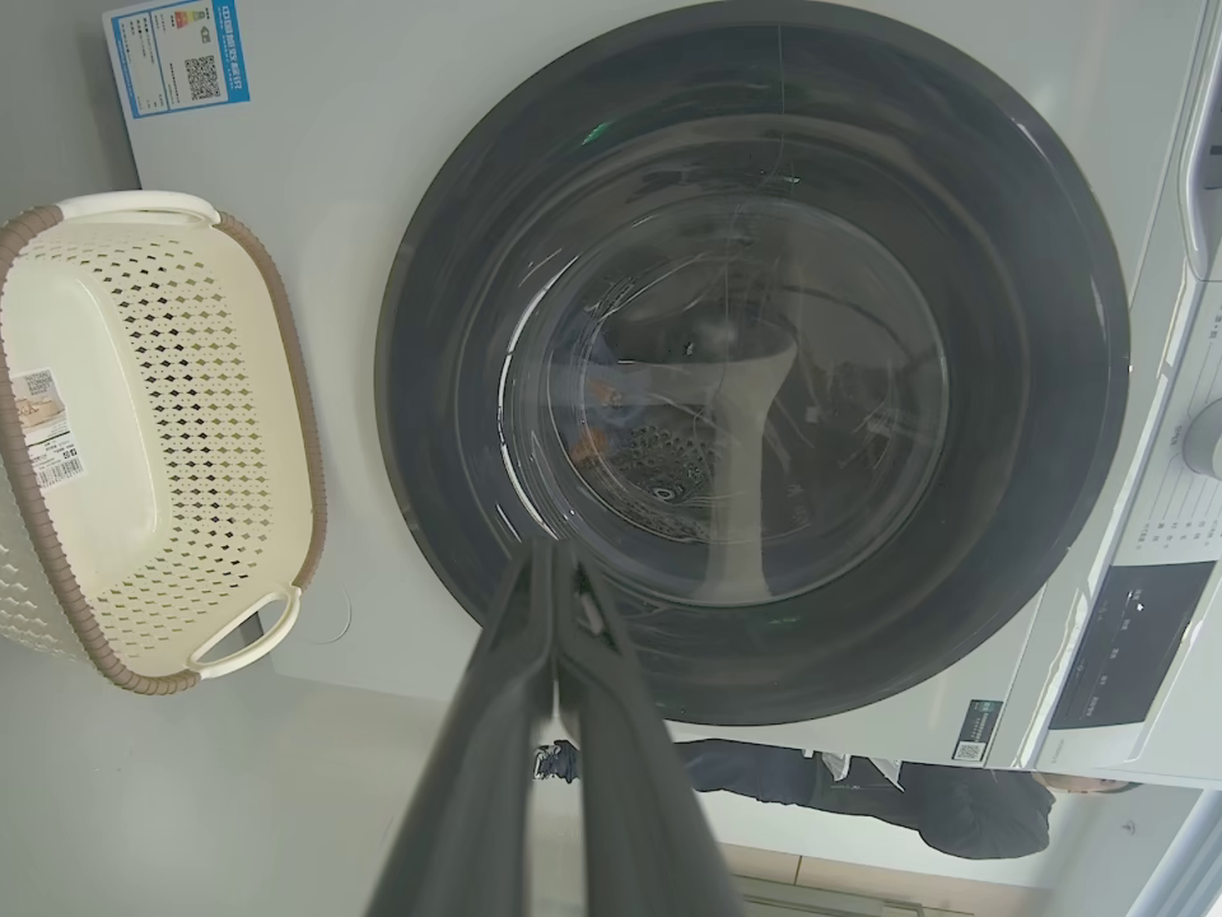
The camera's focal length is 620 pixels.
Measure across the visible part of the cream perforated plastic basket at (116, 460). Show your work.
True size: about 26.1 cm
Edge pixels: (33, 210), (192, 685)
Size in the image = sqrt((192 - 33)^2 + (685 - 210)^2) = 501 px
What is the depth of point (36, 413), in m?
0.385
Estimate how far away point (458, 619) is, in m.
0.532
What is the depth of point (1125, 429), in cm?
32.5
